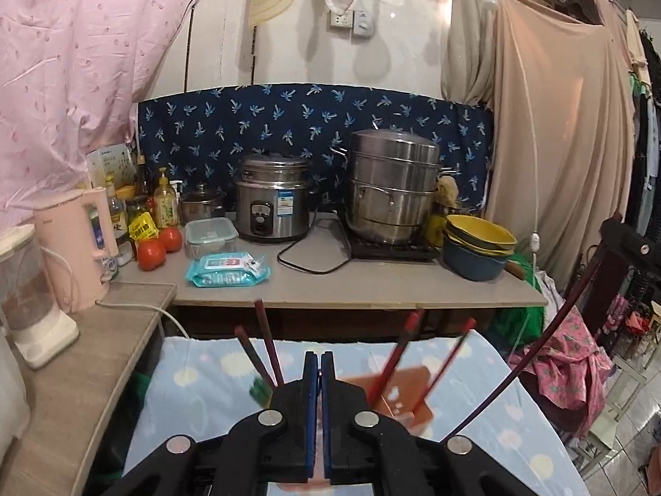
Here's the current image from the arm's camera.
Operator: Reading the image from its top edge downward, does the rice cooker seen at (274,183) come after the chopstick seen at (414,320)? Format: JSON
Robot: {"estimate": "no"}
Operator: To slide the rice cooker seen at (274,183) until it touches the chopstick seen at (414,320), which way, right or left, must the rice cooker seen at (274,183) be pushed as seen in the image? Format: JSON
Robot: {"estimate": "right"}
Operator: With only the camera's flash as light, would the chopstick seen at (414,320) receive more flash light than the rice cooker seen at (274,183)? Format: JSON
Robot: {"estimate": "yes"}
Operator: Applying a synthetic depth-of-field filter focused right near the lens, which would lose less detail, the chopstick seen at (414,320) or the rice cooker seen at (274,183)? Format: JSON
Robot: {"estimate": "the chopstick"}
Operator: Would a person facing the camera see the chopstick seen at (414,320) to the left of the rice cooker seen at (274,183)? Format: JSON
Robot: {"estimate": "yes"}
